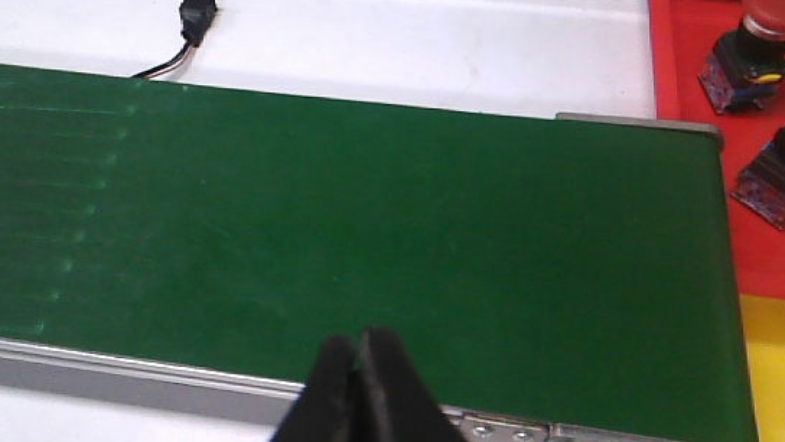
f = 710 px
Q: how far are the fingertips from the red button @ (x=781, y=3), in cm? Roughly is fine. 37
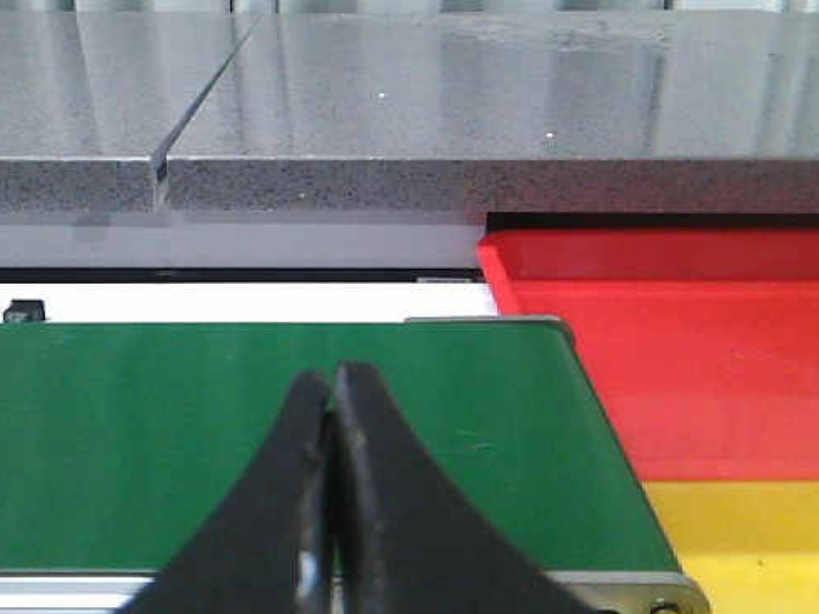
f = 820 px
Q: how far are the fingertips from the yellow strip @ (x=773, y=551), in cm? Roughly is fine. 31
